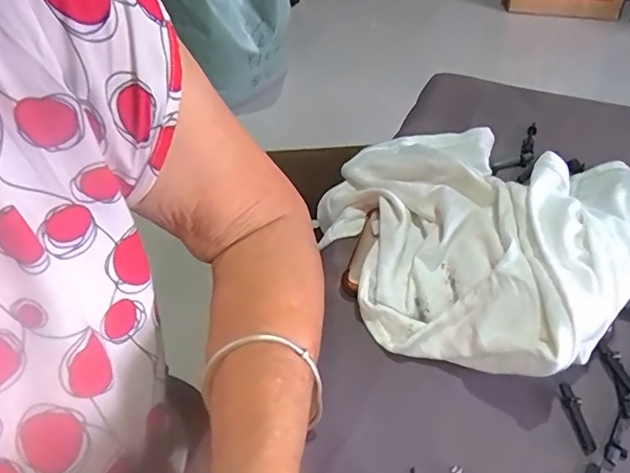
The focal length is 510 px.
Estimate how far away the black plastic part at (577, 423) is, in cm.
26.7
